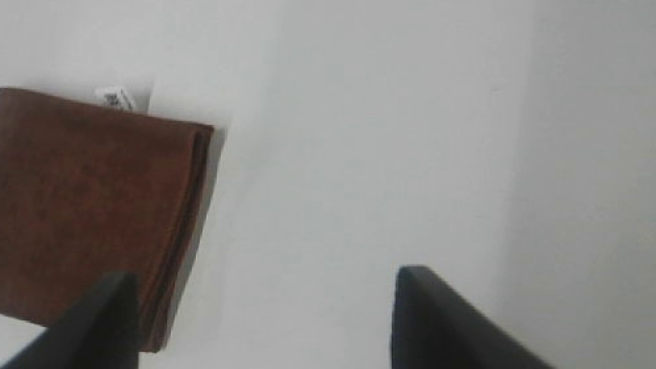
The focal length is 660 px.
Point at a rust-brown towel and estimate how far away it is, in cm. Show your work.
Position in the image: (78, 192)
Edge pixels: (39, 323), (95, 107)
Size in pixels = sqrt((95 - 39)**2 + (323 - 107)**2) = 223 px
Physical size ~ 13.7 cm
Depth = focal length * physical size / size in pixels = 660 * 13.7 / 223 = 40.5 cm
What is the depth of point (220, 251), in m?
0.400
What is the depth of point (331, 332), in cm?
36.9
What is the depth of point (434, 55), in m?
0.408
